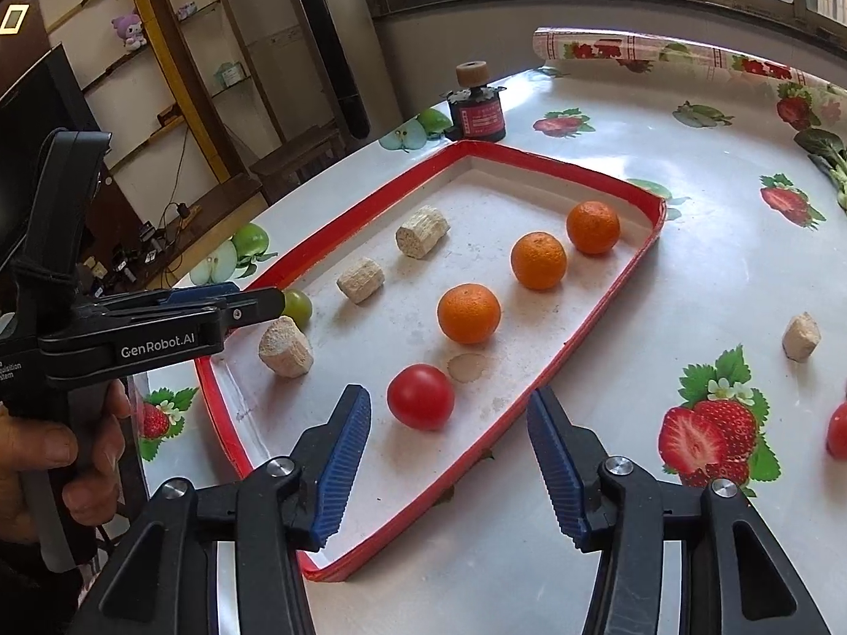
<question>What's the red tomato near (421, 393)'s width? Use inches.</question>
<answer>1.3 in.</answer>
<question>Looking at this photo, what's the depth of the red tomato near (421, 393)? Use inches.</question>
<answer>6.8 in.</answer>
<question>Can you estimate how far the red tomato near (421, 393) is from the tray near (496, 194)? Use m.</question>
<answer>0.200 m.</answer>
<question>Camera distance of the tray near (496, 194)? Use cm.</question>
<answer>31.3 cm.</answer>
